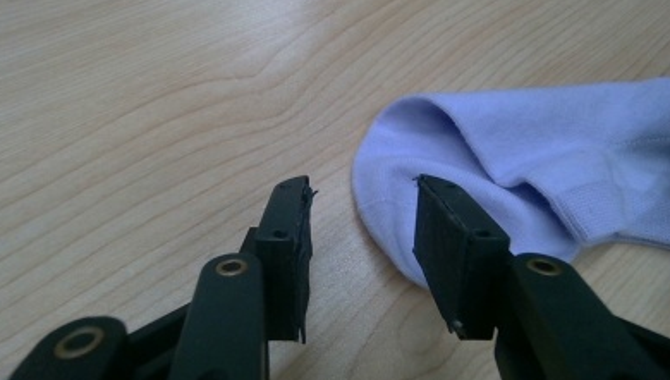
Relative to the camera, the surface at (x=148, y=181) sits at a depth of 133 millimetres.
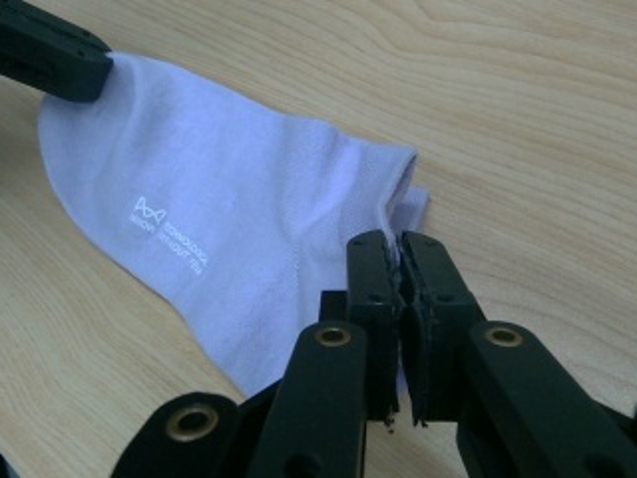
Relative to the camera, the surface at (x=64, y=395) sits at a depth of 161 millimetres.
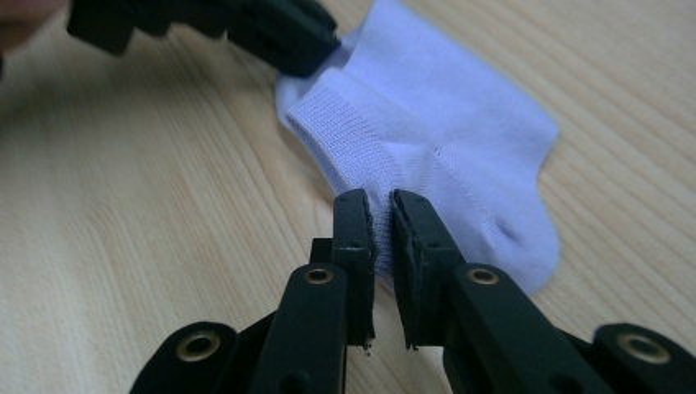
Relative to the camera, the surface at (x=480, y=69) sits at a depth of 120 millimetres.
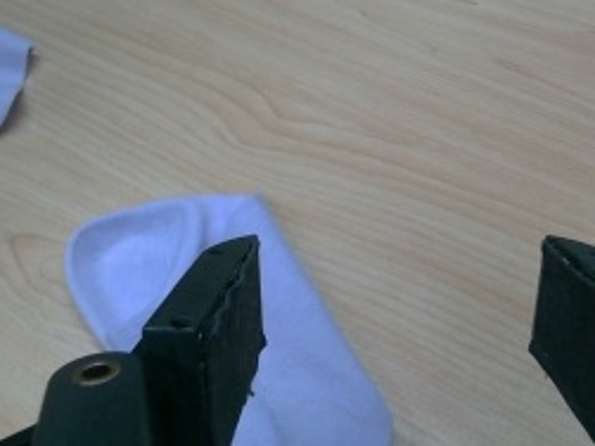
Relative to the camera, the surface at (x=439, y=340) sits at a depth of 173 millimetres.
